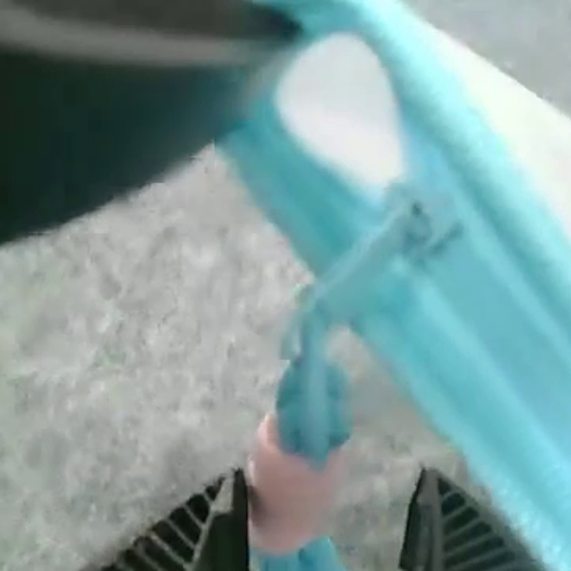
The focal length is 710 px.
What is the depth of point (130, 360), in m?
0.226
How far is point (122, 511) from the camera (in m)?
0.202
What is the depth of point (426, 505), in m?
0.116
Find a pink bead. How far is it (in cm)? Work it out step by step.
Pixel: (292, 502)
Edge pixels: (249, 478), (333, 499)
Span in pixels = sqrt((333 - 249)^2 + (499 - 478)^2) = 87 px
True span: about 1.5 cm
Depth = focal length * true span / span in pixels = 710 * 1.5 / 87 = 12.2 cm
